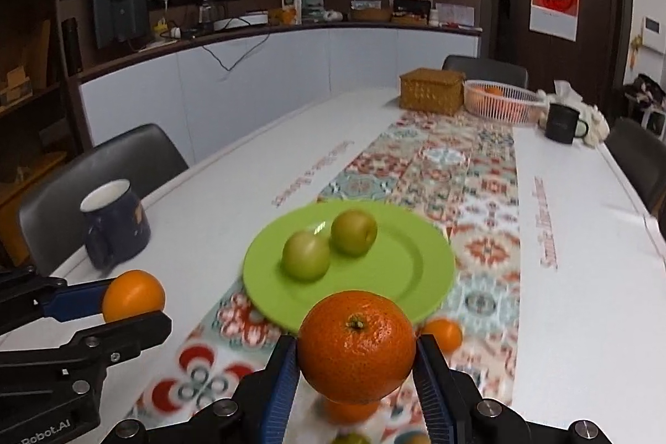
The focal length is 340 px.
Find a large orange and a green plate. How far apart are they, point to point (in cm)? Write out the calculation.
Large orange: at (355, 346), depth: about 10.1 cm
Green plate: at (407, 266), depth: about 35.8 cm
Gap across the image: about 5.6 cm
Depth gap = 35.8 - 10.1 = 25.7 cm
Straight-line distance = sqrt(gap across the image^2 + depth gap^2) = sqrt(5.6^2 + 25.7^2) = 26.3 cm
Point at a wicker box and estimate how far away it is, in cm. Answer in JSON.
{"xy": [426, 89], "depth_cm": 82.6}
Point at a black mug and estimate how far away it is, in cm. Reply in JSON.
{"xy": [564, 119], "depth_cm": 69.7}
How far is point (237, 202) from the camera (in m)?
0.49
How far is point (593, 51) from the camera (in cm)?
154.7
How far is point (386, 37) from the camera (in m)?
1.69
